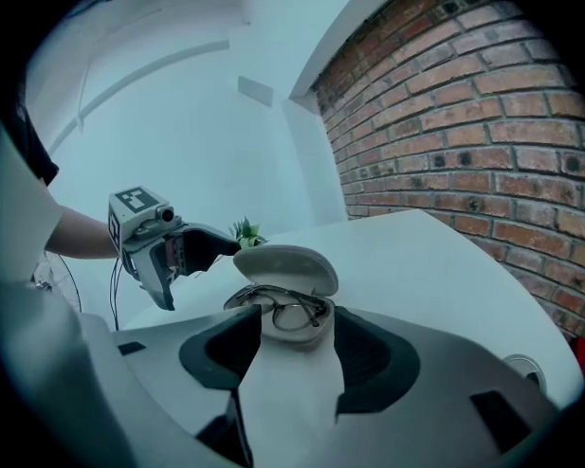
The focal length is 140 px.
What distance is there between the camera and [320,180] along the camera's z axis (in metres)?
0.734

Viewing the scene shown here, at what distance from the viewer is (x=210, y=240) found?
0.211 meters

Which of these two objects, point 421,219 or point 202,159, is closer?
point 421,219

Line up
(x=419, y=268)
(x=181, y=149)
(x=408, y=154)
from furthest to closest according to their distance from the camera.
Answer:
(x=181, y=149) > (x=408, y=154) > (x=419, y=268)

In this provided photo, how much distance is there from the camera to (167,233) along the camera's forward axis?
172mm

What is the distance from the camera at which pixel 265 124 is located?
71.0cm

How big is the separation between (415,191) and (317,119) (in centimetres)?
62.5

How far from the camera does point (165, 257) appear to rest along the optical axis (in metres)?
0.167

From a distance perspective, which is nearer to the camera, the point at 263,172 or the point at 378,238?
the point at 378,238

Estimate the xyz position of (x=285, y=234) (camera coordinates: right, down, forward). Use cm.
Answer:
(-2.7, 0.2, 58.6)

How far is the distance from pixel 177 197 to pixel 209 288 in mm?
640

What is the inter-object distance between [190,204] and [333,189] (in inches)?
31.52

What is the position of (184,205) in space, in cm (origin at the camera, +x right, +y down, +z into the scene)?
(-59.9, -16.1, 67.8)

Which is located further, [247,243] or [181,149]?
[181,149]

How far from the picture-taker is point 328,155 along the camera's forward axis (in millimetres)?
716

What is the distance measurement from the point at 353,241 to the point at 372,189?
360 millimetres

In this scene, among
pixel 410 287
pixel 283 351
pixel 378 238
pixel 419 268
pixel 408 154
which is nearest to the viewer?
pixel 283 351

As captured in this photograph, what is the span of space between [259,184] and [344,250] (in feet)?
2.083

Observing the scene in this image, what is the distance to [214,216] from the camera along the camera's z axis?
73.7 cm

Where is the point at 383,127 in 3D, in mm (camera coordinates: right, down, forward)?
(322, -381, 387)

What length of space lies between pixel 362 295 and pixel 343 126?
71.1 cm

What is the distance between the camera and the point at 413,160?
0.343 meters

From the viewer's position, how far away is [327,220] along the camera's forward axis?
790 millimetres
